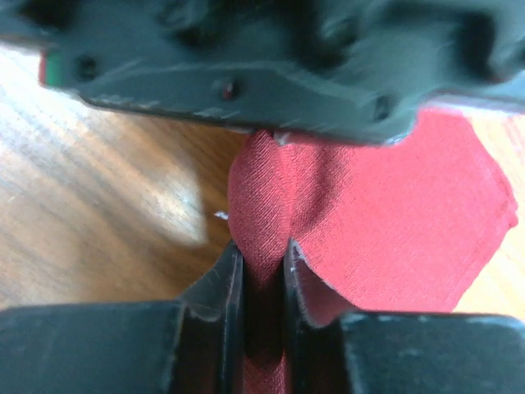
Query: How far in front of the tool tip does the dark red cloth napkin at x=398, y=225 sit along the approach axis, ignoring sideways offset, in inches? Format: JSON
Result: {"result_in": 1.2}
